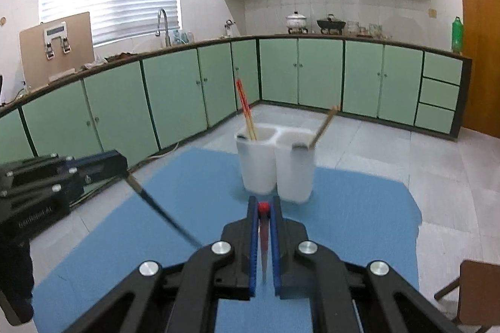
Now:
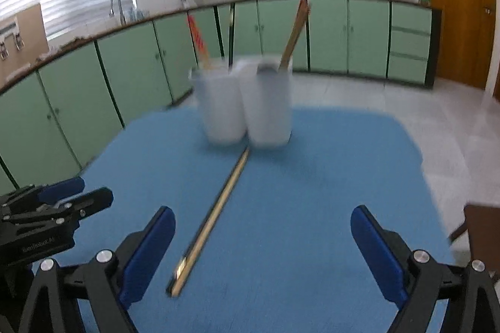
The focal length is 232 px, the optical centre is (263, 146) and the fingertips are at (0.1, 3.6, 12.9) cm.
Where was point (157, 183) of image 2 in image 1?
[198, 219]
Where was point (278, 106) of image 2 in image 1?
[304, 175]
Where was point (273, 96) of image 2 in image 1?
[302, 167]
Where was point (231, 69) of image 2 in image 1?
[270, 139]
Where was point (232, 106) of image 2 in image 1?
[267, 168]
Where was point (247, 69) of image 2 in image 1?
[283, 142]
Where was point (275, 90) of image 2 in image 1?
[303, 163]
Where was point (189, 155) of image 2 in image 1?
[226, 198]
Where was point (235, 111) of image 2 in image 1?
[269, 171]
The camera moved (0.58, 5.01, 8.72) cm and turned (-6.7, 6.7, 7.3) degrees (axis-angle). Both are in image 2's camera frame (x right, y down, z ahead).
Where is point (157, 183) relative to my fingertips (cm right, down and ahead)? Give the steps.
Same point in image 1: (198, 219)
Lens distortion: too large to triangulate
Depth ≈ 30.9 cm
Right of the camera ≈ -15.4 cm
Down from the camera ≈ 5.3 cm
Offset = (right, down, depth) - fingertips = (-15.4, 5.3, 30.9) - (0.1, 3.6, 12.9) = (-15.5, 1.7, 18.0) cm
Would closing now pinch that exact spot? no
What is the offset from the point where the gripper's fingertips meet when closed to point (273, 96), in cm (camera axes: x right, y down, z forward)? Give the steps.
Same point in image 1: (302, 167)
Lens distortion: small
Without the rotation = (302, 167) rotated by (6.7, -6.7, -7.3) degrees = (275, 136)
Shift in y = 136 - 96 = 40 px
Pixels from centre = 136 - 146 = -10 px
Depth = (focal length · move down - pixels from centre · move ahead) / shift = (232 · 5.01 - (-10) · 8.72) / 40 = (1162.32 - (-87.2)) / 40 = 1249.52 / 40 = 31.2 cm
Right of the camera ≈ 1.5 cm
Down from the camera ≈ -6.9 cm
Offset = (right, down, depth) - fingertips = (1.5, -6.9, 31.2) - (0.1, 3.6, 12.9) = (1.4, -10.5, 18.3) cm
Would closing now pinch that exact spot? no
